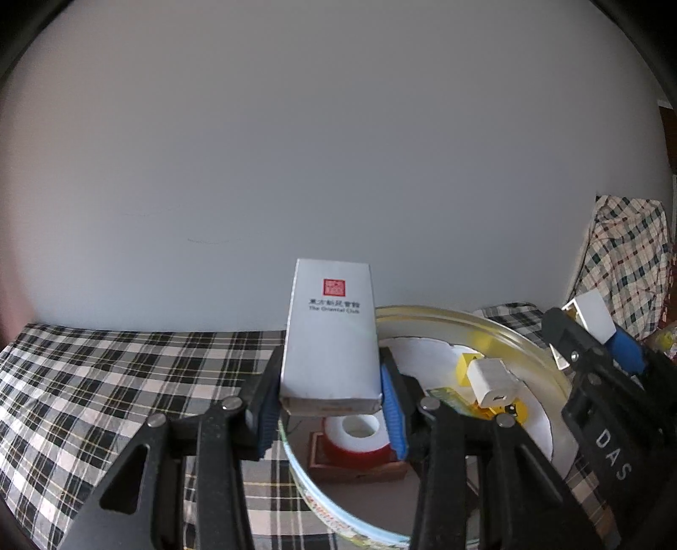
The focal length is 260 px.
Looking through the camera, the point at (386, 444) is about 14 cm away.
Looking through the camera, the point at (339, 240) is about 33 cm away.
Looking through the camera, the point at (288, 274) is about 34 cm away.
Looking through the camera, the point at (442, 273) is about 37 cm away.
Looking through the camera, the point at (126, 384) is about 22 cm away.
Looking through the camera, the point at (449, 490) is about 4 cm away.
